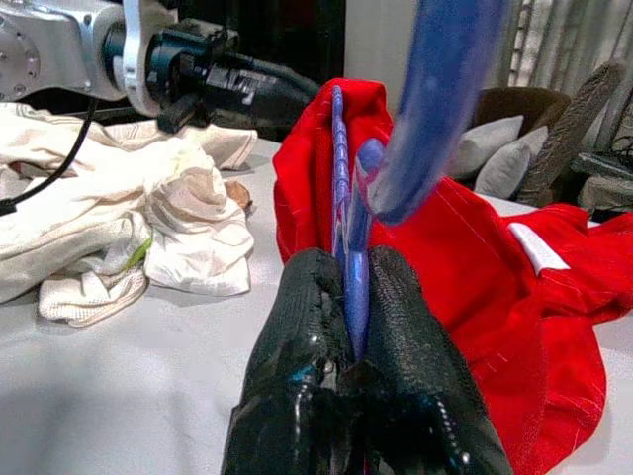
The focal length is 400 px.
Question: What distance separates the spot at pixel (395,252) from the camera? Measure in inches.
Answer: 3.3

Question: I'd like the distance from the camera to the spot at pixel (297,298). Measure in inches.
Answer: 2.7

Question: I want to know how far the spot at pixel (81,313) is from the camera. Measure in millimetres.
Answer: 336

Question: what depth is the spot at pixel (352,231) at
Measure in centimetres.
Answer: 7.8

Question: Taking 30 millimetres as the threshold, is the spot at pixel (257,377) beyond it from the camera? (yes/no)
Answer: Yes.

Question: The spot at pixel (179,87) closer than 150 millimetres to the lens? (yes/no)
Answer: No.

